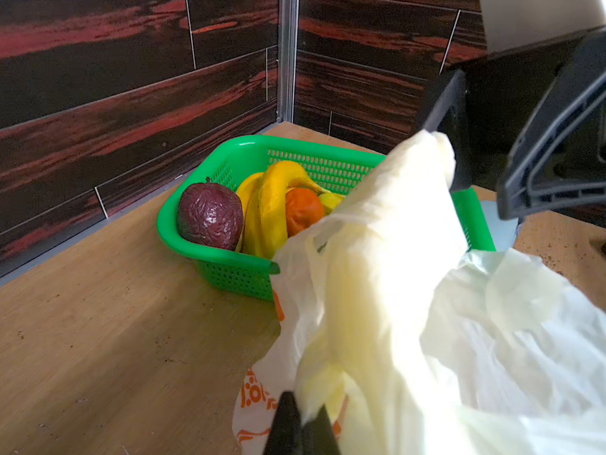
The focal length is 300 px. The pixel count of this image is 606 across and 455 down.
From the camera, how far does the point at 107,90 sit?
0.42 meters

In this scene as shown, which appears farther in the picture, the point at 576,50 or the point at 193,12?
the point at 193,12

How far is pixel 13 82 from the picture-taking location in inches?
13.24

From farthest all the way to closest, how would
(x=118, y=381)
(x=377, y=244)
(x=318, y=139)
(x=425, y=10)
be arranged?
(x=318, y=139), (x=425, y=10), (x=118, y=381), (x=377, y=244)

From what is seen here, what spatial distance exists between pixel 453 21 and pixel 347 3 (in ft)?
0.69

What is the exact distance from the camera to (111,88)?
427mm

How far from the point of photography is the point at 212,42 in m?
0.55

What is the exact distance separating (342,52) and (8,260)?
2.250ft

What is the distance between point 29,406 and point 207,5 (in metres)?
0.57

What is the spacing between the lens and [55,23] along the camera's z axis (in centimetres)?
34.9

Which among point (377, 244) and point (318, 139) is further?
point (318, 139)

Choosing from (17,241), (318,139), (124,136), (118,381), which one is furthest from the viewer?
(318,139)

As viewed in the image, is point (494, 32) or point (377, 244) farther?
point (494, 32)

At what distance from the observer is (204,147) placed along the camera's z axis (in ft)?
2.07

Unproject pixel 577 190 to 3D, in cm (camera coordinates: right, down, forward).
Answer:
(11.5, -1.4, 12.9)

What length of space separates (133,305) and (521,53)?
1.346ft

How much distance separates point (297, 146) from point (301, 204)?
4.40 inches

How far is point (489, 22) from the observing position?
0.16 metres

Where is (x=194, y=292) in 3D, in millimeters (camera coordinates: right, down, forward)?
(-137, 79, 382)

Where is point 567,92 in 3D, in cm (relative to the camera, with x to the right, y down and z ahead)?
(10.0, -4.8, 11.7)

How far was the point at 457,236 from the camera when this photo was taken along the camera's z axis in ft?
0.33

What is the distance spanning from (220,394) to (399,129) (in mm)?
616

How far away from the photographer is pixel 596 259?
48.1 centimetres
